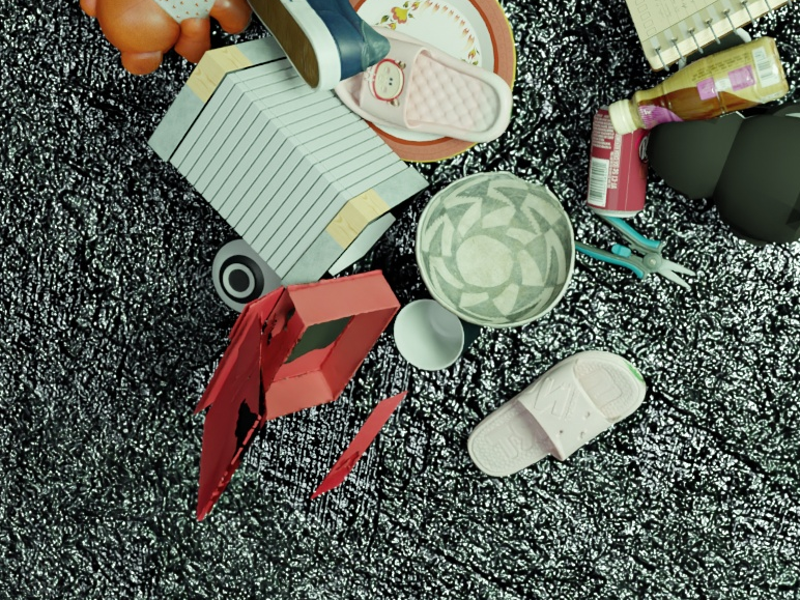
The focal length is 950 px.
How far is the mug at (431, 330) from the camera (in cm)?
111.7
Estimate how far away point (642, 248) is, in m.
1.06
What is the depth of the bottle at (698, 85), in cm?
91.2
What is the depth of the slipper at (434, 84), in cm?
105.5
